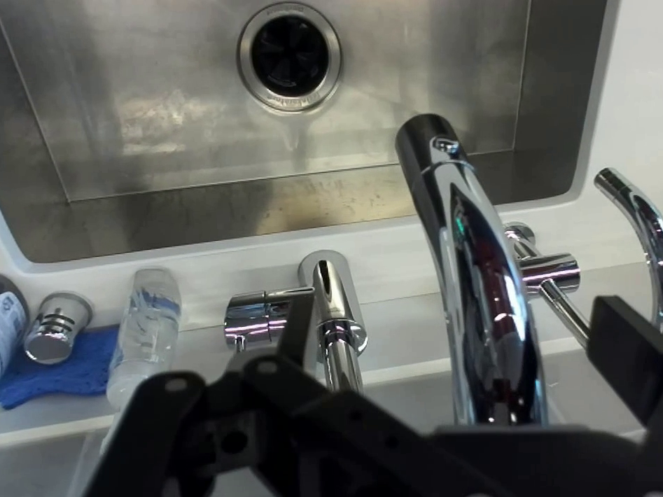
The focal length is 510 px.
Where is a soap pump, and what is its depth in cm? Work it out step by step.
Pixel: (149, 316)
Edge pixels: (118, 333), (175, 348)
Apparent size = √((175 − 118)² + (348 − 333)²) = 59 px
Actual size ≈ 5.0 cm
Distance = focal length × actual size / apparent size = 510 × 5.0 / 59 = 43.2 cm
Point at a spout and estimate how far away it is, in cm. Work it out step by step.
Pixel: (485, 288)
Edge pixels: (438, 279), (517, 262)
Apparent size = √((517 − 438)² + (279 − 262)²) = 81 px
Actual size ≈ 2.8 cm
Distance = focal length × actual size / apparent size = 510 × 2.8 / 81 = 17.6 cm
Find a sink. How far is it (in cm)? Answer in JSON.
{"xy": [152, 134], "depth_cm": 60.3}
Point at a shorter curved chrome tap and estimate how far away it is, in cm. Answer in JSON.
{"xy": [657, 253], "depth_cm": 32.2}
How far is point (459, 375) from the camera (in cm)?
17.2
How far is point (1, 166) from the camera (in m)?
0.478
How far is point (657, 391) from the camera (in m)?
0.127
